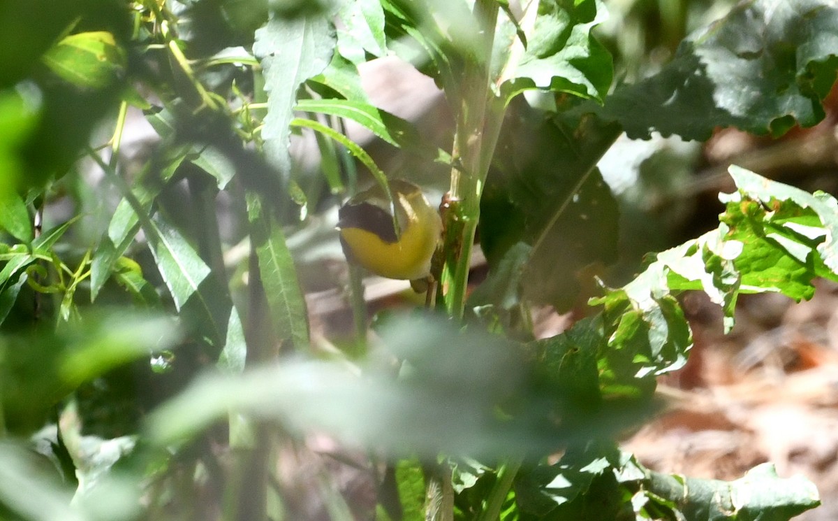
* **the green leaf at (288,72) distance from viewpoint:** 694 millimetres
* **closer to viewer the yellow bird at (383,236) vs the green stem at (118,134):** The green stem
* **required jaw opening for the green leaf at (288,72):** 42 millimetres
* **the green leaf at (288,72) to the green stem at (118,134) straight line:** 110 millimetres
